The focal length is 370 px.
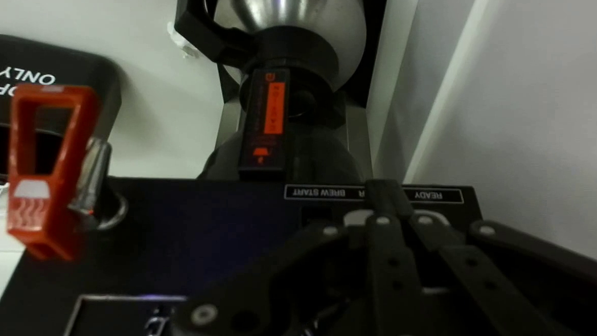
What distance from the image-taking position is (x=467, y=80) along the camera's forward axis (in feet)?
1.135

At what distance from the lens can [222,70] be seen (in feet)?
1.685

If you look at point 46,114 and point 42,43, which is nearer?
point 46,114

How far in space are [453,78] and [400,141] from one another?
0.173 metres

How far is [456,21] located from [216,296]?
0.348 m

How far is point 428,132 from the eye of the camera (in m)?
0.439

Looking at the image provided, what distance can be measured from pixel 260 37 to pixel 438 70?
19.0cm

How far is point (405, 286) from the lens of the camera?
88mm

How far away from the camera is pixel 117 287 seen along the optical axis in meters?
0.159

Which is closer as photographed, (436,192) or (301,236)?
(301,236)

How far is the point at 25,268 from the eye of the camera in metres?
0.164

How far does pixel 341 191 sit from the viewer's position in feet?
0.618

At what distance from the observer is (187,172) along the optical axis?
2.533 ft

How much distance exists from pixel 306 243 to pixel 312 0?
0.317 m

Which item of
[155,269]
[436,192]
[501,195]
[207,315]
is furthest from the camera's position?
[501,195]

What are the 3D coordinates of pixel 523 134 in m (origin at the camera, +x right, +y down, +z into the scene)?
(0.163, -0.024, 0.265)

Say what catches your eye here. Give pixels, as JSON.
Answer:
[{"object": "red tap lever", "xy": [49, 168]}]

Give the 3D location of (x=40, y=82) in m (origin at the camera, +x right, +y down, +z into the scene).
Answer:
(-0.324, -0.108, 0.483)
